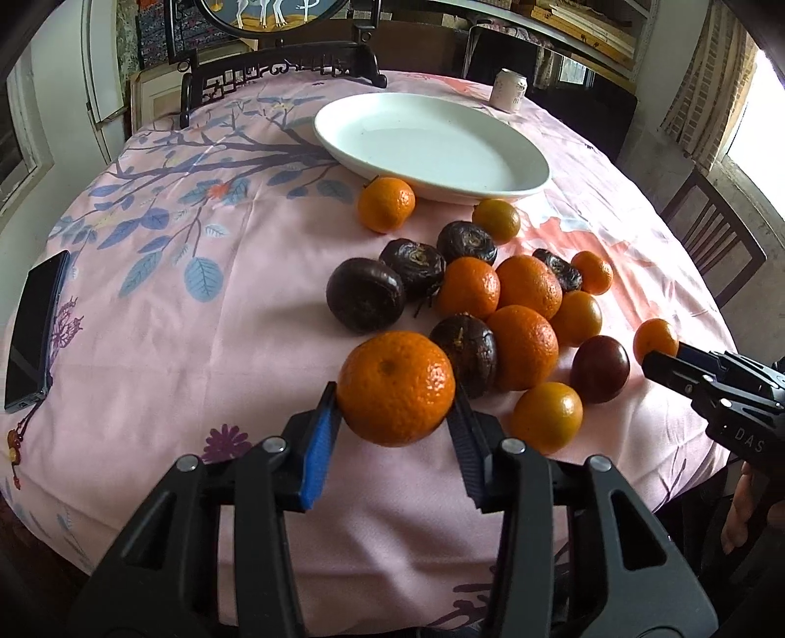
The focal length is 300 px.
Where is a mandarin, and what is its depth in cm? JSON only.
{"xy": [395, 387], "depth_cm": 9.4}
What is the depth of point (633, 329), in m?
0.197
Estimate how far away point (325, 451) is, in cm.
8.4
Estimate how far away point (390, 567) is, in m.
0.091
